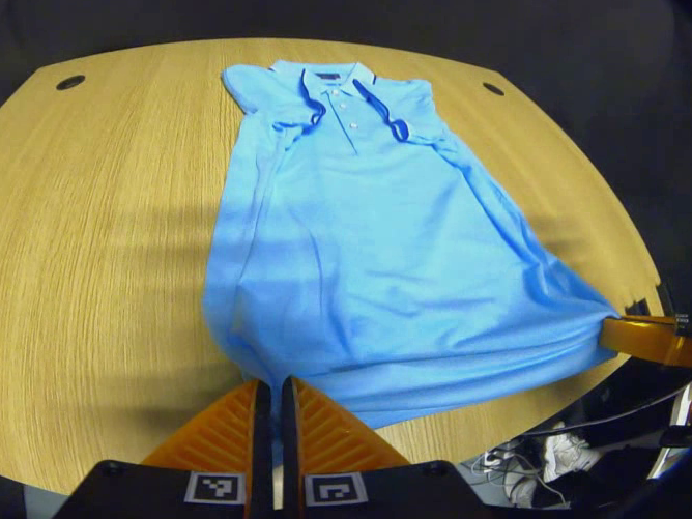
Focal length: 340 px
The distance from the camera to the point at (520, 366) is 24.7 cm.
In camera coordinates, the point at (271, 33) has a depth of 50.8 cm.
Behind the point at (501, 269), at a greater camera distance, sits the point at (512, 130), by 19.7 cm.
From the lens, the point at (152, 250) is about 23.9 cm away.
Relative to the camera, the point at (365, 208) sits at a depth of 31.2 cm.
